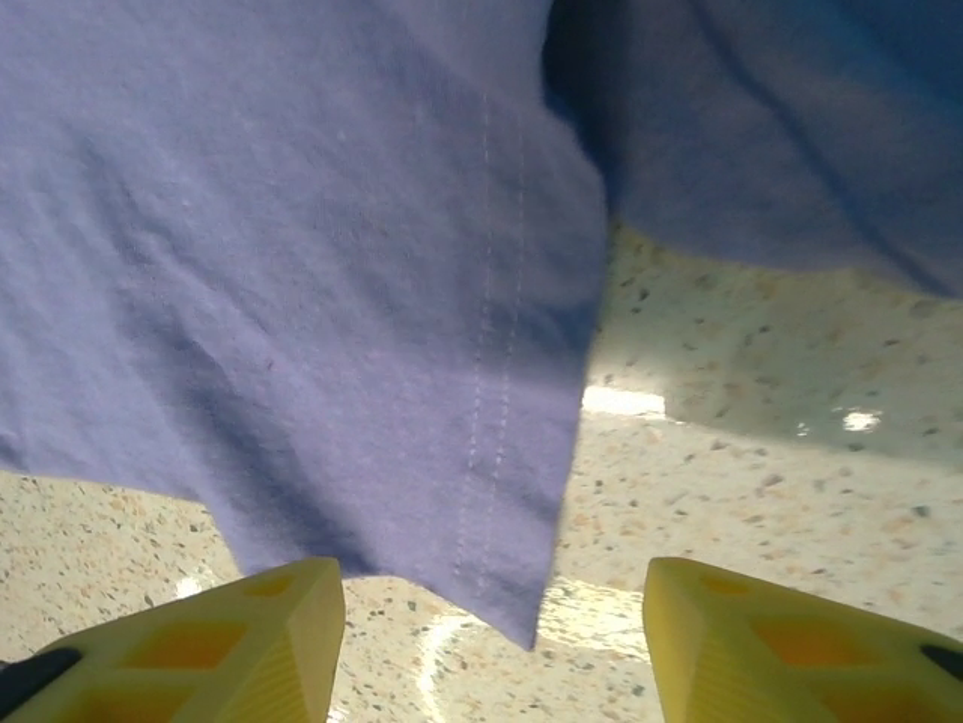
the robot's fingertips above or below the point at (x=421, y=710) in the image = Above.
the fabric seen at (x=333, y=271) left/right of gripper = Left.
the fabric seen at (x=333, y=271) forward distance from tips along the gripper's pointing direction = 2.2 inches.
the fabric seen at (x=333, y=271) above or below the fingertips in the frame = Above.
